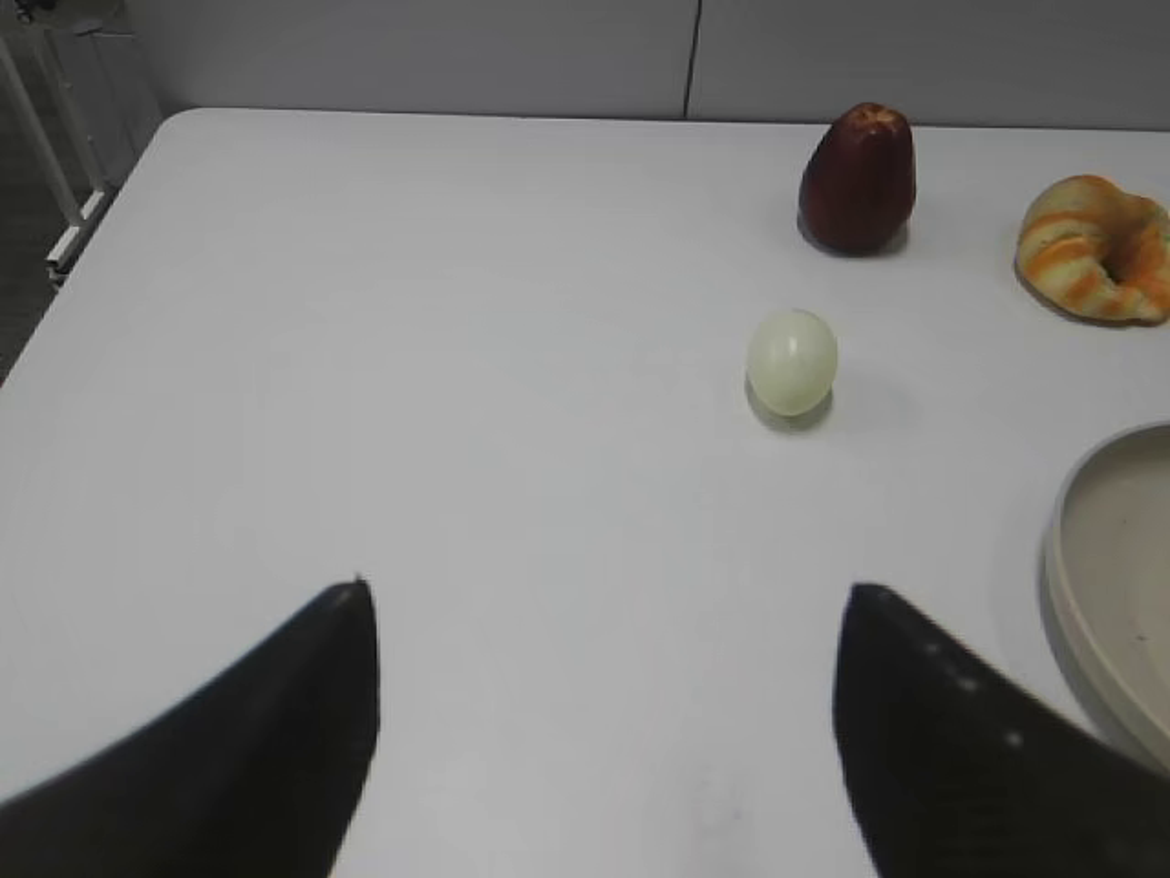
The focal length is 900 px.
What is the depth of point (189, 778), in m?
0.07
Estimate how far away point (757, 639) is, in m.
0.40
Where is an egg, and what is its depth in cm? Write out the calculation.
Pixel: (794, 342)
Edge pixels: (791, 311), (791, 416)
Apparent size = 416 - 311 = 105 px
Physical size ≈ 5.5 cm
Distance = focal length × physical size / apparent size = 900 × 5.5 / 105 = 47.1 cm
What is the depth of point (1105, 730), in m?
0.37
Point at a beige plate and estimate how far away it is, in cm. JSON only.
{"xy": [1106, 553], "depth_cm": 41.9}
